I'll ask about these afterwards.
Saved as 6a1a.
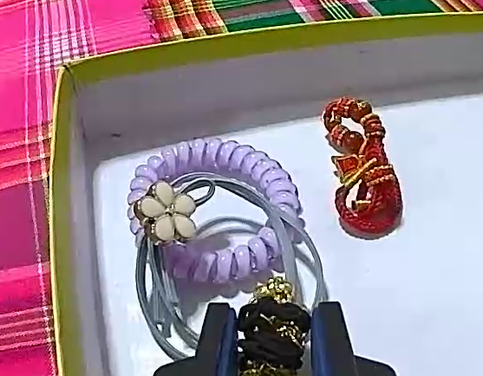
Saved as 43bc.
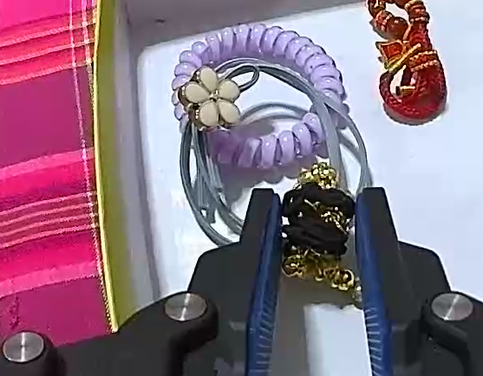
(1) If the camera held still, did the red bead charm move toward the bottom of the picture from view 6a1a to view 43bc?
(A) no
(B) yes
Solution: (A)
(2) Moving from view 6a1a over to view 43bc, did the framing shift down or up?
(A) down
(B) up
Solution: (A)
